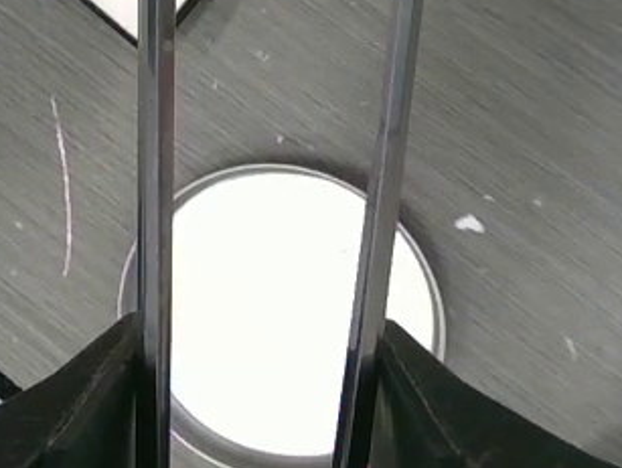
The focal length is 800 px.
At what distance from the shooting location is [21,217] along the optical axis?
0.354 metres

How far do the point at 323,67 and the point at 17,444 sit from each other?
25.1 centimetres

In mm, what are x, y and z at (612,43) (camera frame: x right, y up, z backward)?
(110, 70, -296)

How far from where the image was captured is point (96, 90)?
334 millimetres

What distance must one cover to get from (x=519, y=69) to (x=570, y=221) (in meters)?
0.062

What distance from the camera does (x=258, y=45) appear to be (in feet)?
1.045

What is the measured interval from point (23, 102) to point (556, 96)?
221mm

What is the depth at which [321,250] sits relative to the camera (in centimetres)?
33.0

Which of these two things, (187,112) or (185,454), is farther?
(185,454)

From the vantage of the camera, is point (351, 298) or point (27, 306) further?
point (27, 306)

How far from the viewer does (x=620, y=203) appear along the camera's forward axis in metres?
0.307

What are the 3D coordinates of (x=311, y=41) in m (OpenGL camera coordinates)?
(0.000, 0.076, -0.315)

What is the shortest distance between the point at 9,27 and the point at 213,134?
10.1 centimetres

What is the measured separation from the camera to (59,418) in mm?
93

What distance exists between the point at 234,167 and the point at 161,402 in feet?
0.669

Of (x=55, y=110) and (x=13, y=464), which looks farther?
(x=55, y=110)

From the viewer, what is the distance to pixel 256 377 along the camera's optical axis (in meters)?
0.348

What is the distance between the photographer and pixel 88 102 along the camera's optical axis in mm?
336

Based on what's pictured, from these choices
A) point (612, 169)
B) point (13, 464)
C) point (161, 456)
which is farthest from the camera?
point (612, 169)

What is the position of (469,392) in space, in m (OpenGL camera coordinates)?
(0.020, -0.021, -0.104)

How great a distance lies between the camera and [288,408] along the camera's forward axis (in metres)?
0.348

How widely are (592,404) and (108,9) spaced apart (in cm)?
24.8

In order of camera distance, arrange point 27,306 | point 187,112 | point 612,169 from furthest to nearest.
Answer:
point 27,306
point 187,112
point 612,169
